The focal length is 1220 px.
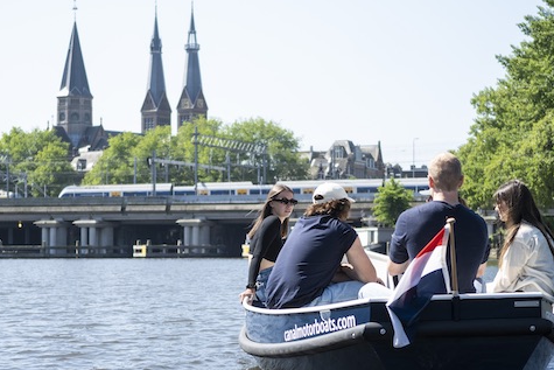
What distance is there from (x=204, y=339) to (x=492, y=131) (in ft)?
161

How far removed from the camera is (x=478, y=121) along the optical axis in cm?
7400

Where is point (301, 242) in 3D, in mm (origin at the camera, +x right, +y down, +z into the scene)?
(227, 531, 11340)

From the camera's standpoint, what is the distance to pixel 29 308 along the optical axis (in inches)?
1013

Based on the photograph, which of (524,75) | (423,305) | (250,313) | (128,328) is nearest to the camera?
(423,305)

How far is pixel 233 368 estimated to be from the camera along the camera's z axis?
46.3 ft

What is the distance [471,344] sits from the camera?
412 inches

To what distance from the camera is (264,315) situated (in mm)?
12366

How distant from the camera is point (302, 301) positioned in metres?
11.7

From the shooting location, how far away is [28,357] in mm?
15242

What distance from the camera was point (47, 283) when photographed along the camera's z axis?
4207 cm

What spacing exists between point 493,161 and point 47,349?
143 feet

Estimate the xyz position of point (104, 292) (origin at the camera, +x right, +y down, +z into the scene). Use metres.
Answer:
(-4.80, 2.98, 33.85)

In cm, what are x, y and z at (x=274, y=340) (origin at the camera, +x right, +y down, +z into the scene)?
(-2, 156, 1230)

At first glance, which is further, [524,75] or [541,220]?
[524,75]

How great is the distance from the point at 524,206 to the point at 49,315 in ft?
46.0

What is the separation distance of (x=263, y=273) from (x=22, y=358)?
372 cm

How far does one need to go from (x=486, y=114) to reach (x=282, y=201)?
6133cm

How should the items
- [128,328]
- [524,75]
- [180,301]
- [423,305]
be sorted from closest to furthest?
1. [423,305]
2. [128,328]
3. [180,301]
4. [524,75]

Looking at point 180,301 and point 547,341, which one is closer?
point 547,341

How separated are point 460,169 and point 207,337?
330 inches

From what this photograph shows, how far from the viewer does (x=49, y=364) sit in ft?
47.3

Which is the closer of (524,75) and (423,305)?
(423,305)
